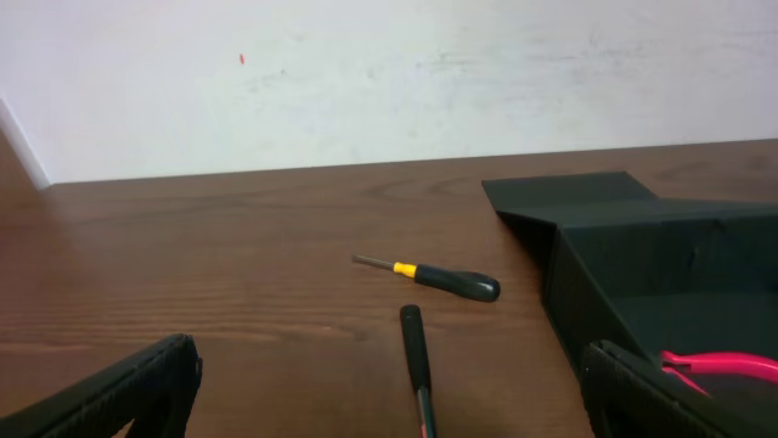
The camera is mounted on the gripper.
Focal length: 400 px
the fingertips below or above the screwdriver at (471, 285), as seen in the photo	below
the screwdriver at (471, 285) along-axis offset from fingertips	21.4 cm
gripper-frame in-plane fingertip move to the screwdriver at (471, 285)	right by 6.8 cm / down by 13.1 cm
